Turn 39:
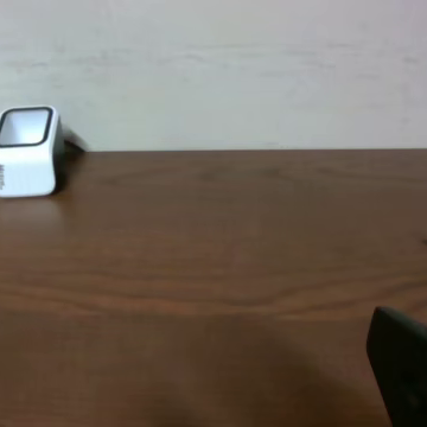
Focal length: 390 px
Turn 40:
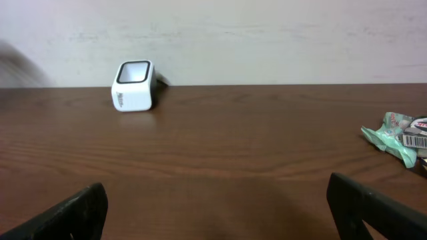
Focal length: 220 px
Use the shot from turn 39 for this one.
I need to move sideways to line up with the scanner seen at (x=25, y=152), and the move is 173mm left.
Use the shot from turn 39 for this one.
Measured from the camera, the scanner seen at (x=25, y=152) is 482mm away.
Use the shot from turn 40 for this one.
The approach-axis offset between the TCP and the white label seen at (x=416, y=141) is 201mm.
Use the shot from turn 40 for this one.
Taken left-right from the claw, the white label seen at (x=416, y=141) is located 296mm right.
